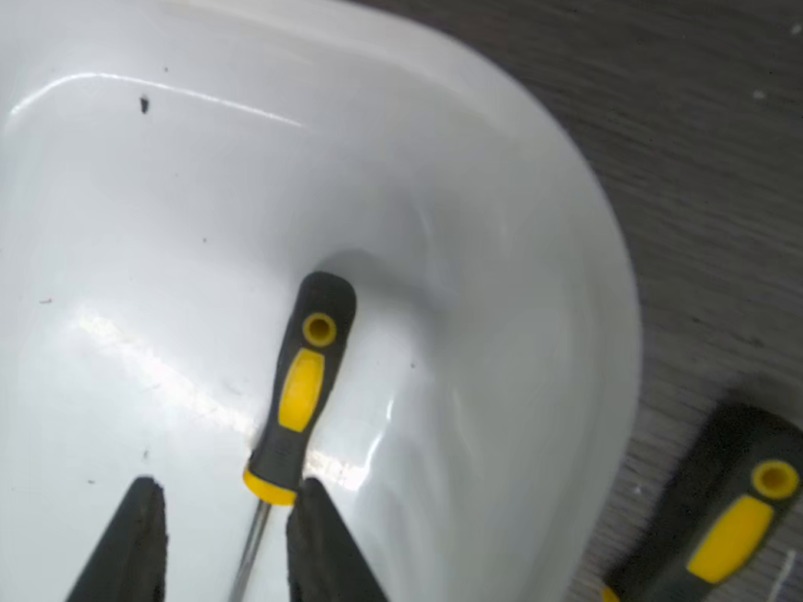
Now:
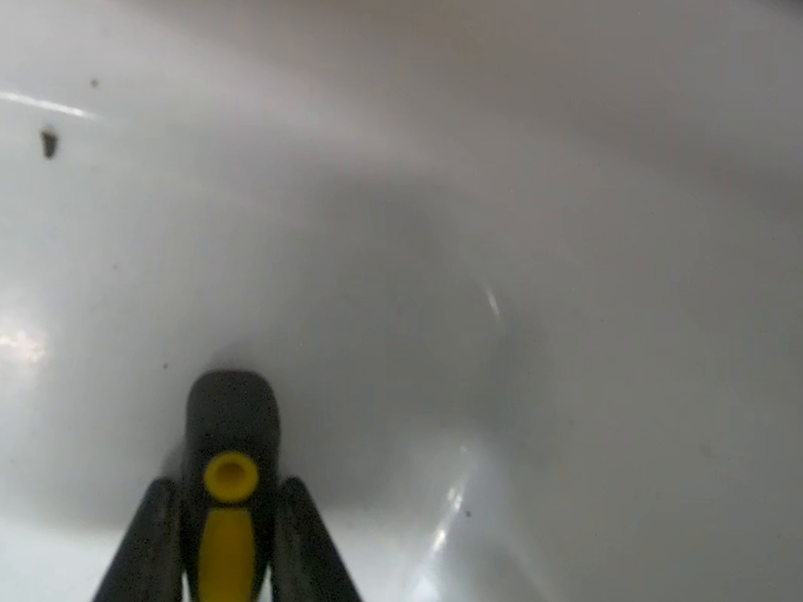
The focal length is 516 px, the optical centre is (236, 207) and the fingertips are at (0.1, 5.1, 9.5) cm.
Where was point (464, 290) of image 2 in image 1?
[395, 202]
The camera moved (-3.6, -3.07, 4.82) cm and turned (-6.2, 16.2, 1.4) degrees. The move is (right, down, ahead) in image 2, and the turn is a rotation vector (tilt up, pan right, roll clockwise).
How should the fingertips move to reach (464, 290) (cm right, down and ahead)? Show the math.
Same point in image 1: (395, 202)
Lens distortion: small
With the camera's turn undone = (395, 202) rotated by (6.2, -16.2, -1.4) degrees = (244, 145)
Disparity in x = 244 − 464 = -220 px
Pixels from centre = 244 − 236 = 8 px
Depth = (focal length × move right − pixels from centre × move ahead) / disparity = (516 × (-3.6) − 8 × 4.82) / (-220) = (-1857.6 − 38.56) / (-220) = -1896.16 / (-220) = 8.6 cm
Right of the camera = (x − centre x) × depth / focal length = (464 − 236) × 8.6 / 516 = 3.8 cm
Down from the camera = (y − centre y) × depth / focal length = (290 − 207) × 8.6 / 516 = 1.4 cm
Offset = (right, down, depth) − fingertips = (3.8, 1.4, 8.6) − (0.1, 5.1, 9.5) = (3.7, -3.7, -0.9) cm
Between the fingers? no
